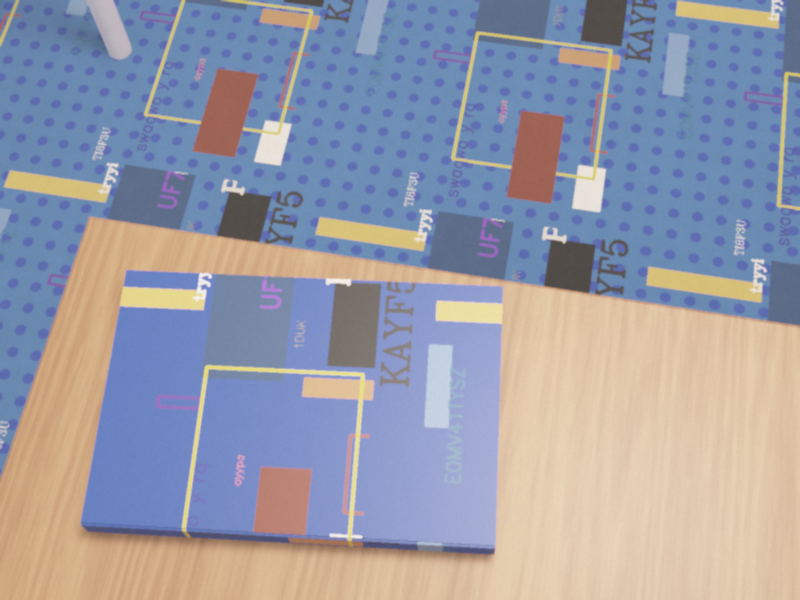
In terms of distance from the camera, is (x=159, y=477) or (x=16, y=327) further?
(x=16, y=327)

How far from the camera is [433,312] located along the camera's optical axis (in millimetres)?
504

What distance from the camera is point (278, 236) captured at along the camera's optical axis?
1274 mm

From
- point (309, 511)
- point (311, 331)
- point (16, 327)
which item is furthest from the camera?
point (16, 327)

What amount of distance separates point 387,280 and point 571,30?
3.070 ft

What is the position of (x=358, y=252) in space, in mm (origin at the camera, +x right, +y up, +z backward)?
(-46, 52, -1262)

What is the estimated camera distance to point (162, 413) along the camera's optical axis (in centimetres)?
48.8

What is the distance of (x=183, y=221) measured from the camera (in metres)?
1.28

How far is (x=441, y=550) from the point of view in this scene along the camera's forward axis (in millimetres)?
470

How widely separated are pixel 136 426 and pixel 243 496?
0.06 metres

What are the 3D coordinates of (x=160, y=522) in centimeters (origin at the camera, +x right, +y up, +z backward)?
(-9.8, -9.1, -46.8)

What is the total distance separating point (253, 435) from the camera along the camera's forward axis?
1.583 feet

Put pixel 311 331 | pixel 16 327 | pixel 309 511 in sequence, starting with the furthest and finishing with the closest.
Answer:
pixel 16 327 > pixel 311 331 > pixel 309 511

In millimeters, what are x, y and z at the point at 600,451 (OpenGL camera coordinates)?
(86, -65, -488)

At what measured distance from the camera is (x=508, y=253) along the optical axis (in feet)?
4.12

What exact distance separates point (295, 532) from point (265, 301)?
0.345 feet

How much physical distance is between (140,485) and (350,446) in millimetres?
89

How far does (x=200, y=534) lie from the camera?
18.54 inches

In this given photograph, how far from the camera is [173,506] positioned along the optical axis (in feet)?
1.54

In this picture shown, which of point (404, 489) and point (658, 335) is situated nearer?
point (404, 489)

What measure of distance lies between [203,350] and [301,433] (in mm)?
59

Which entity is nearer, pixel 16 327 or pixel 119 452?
pixel 119 452

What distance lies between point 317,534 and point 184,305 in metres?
0.12
